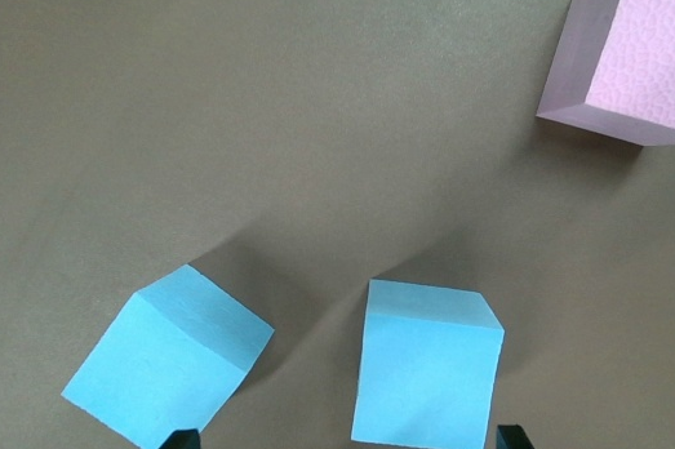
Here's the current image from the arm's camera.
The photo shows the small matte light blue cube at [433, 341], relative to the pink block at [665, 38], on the left.
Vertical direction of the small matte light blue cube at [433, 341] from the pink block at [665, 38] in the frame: down
